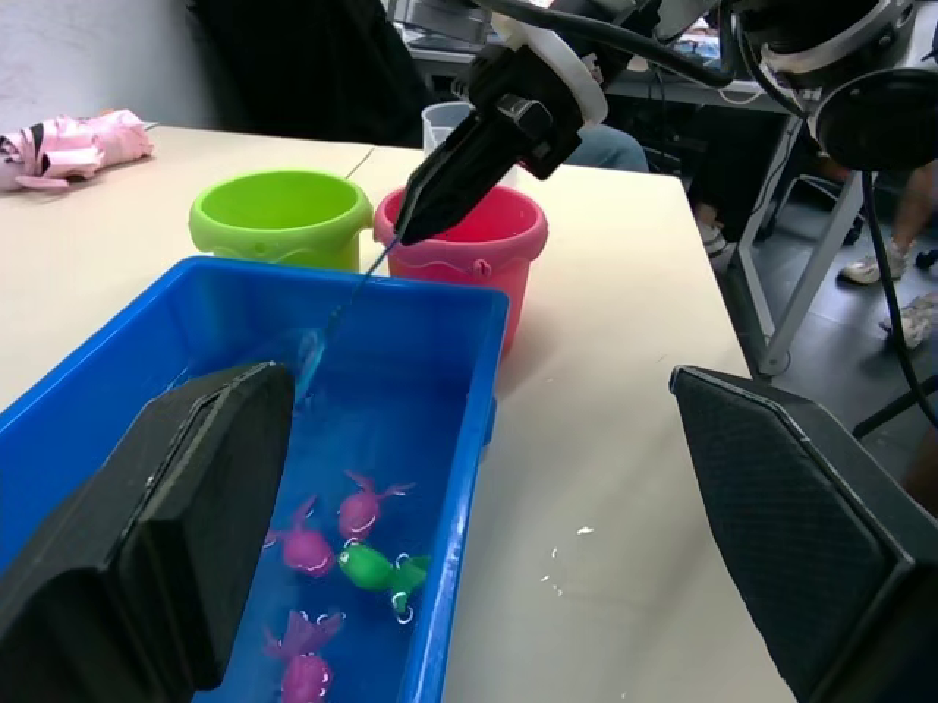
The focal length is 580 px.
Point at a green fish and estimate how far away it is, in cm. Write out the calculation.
Position in the image: (367, 567)
Edges: (353, 543), (416, 588)
Apparent span = √((416 − 353)² + (588 − 543)²) = 77 px
True span ≈ 3.3 cm
Distance from the camera = focal length × true span ÷ apparent span = 580 × 3.3 ÷ 77 = 24.9 cm
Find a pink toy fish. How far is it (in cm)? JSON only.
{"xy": [308, 552], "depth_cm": 25.2}
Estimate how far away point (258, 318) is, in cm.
35.7
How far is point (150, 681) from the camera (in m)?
0.06
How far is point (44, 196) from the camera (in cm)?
61.6
